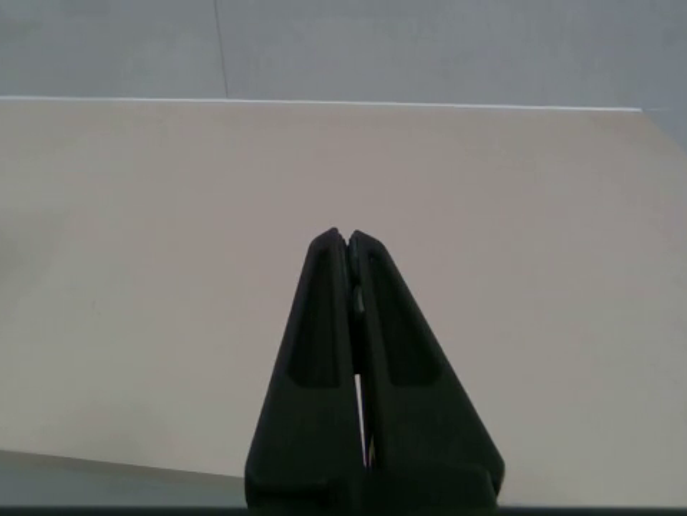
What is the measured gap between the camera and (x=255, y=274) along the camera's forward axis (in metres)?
0.408

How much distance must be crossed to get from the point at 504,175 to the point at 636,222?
13.3cm

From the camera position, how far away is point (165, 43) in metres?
0.692

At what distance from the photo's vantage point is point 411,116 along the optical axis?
61.5cm

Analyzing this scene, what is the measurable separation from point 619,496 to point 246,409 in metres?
0.237

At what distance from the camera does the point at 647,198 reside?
19.93 inches

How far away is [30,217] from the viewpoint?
45.8 centimetres

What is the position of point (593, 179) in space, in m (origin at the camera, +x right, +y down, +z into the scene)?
(0.270, -0.085, 0.526)

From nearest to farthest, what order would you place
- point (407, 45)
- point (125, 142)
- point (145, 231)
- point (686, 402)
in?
point (686, 402) → point (145, 231) → point (125, 142) → point (407, 45)

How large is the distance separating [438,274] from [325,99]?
425 mm

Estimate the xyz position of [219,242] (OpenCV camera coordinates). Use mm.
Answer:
(-117, -15, 435)

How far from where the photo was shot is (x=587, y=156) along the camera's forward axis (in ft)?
1.830

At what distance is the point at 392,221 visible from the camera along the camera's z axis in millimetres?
463

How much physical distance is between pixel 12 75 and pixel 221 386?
725 millimetres

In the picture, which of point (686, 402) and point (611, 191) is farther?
point (611, 191)

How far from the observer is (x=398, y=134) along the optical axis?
22.89 inches

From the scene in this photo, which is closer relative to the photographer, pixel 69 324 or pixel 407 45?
pixel 69 324

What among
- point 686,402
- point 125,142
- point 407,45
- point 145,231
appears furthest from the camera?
point 407,45

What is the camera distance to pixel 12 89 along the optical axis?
747mm

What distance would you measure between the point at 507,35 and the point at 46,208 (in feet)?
2.044

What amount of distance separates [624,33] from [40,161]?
0.769 m

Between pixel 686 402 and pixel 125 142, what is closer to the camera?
pixel 686 402

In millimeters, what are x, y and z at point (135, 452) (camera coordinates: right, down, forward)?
(-136, 126, 297)
